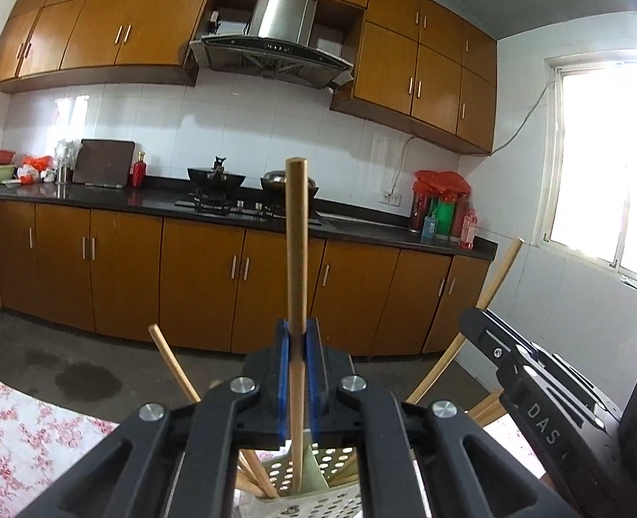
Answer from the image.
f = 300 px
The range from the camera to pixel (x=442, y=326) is 1.77 metres.
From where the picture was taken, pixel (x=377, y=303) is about 1.57 metres away.
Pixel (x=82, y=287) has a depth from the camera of 1.12 metres.
